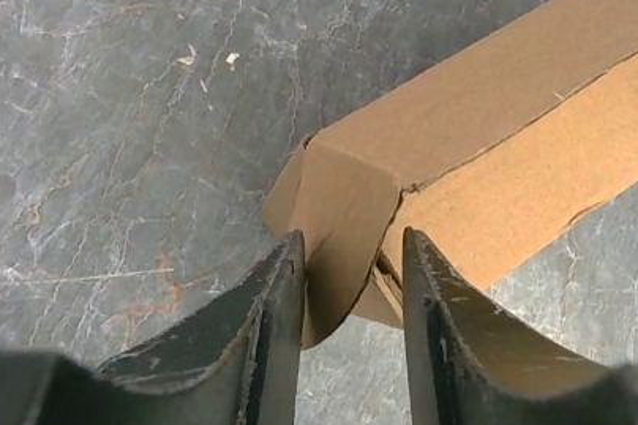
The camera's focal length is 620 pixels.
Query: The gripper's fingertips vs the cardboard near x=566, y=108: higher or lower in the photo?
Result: In the photo, the gripper's fingertips appear lower than the cardboard near x=566, y=108.
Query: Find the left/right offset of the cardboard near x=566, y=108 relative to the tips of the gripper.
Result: Close to 6.0cm right.
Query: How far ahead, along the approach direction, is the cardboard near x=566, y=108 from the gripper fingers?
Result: About 4.3cm, forward only.
